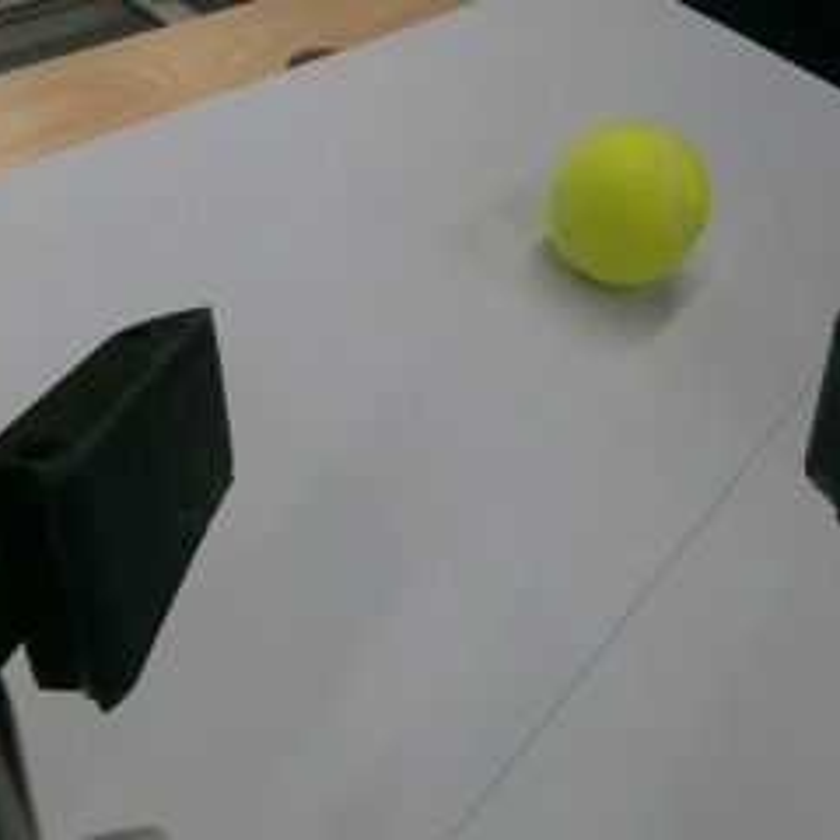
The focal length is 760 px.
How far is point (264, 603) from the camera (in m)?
0.222
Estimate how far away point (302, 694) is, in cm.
20.8
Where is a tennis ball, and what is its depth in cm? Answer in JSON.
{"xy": [628, 190], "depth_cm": 29.1}
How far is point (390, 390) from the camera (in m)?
0.278
